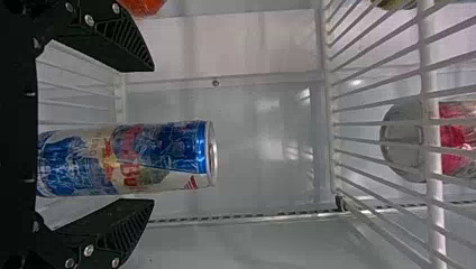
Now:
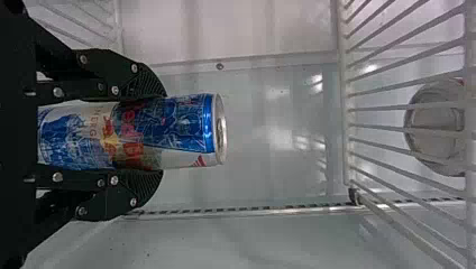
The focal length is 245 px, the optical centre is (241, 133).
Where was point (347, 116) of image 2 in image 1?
[332, 129]
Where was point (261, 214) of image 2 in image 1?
[254, 221]
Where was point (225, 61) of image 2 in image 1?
[220, 78]
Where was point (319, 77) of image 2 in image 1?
[307, 93]
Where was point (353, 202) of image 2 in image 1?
[339, 208]
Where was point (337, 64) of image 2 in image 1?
[323, 82]
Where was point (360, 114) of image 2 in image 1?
[344, 129]
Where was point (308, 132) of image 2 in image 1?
[297, 144]
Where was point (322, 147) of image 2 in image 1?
[311, 158]
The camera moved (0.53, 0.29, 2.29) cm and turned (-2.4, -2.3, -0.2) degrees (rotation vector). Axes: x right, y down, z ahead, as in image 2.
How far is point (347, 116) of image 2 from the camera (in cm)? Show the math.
In image 1: (332, 129)
Lens distortion: small
Corrected for the turn = (332, 129) rotated by (2.4, 2.3, 0.2) degrees = (344, 119)
Disparity in x = 344 - 347 = -3 px, too small to triangulate
Depth by eye ~ 28.6 cm
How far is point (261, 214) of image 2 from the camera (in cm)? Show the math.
In image 1: (254, 221)
Lens distortion: small
Corrected for the turn = (254, 221) rotated by (2.4, 2.3, 0.2) degrees = (263, 210)
Disparity in y = 210 - 214 = -4 px, too small to triangulate
Depth by eye ~ 28.1 cm
